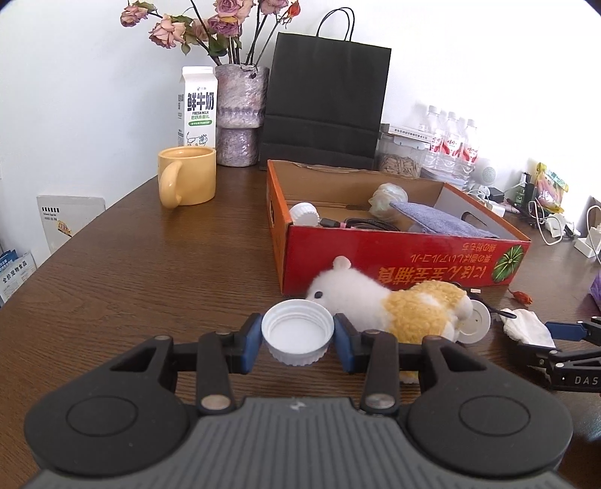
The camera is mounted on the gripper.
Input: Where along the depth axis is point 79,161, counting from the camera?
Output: 702 millimetres
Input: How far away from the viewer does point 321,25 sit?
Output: 520 millimetres
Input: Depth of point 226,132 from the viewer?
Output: 581 millimetres
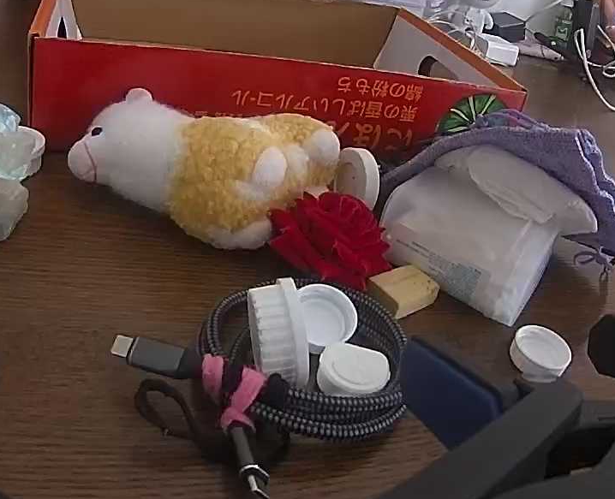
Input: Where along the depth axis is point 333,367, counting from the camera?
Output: 240 millimetres
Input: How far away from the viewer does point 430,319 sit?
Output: 298 millimetres
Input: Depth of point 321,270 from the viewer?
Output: 278 millimetres
